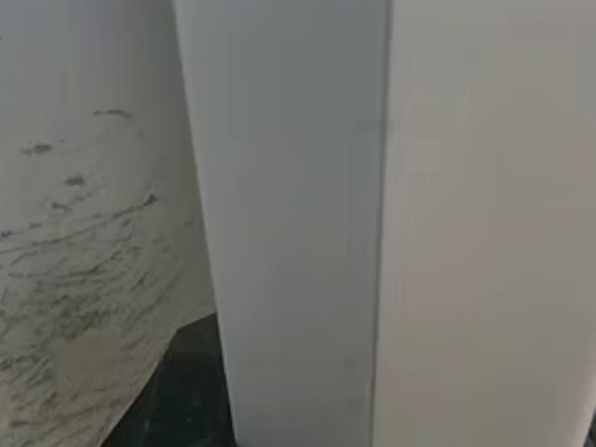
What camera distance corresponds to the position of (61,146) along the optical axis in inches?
3.15

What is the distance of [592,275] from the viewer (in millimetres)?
55

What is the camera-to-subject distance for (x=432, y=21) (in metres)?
0.05

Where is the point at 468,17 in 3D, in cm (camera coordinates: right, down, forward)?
(1.0, -1.2, 4.7)

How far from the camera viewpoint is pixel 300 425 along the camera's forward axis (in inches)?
2.42

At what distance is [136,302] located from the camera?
0.10 meters

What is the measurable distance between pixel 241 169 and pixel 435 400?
0.069ft

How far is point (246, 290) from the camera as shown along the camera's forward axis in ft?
0.19

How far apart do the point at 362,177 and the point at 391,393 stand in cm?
1.6

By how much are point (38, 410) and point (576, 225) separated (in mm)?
65

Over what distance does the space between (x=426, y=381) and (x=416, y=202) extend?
0.044 feet

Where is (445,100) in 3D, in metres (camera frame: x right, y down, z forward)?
(0.009, -0.007, 0.049)

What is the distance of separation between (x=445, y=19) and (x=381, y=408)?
0.03 m

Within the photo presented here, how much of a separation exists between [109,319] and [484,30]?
6.2 cm

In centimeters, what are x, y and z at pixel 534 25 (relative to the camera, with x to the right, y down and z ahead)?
(1.4, -1.1, 4.8)

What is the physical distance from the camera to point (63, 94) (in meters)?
0.08

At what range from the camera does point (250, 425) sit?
6.4cm

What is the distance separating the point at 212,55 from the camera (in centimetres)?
5.3
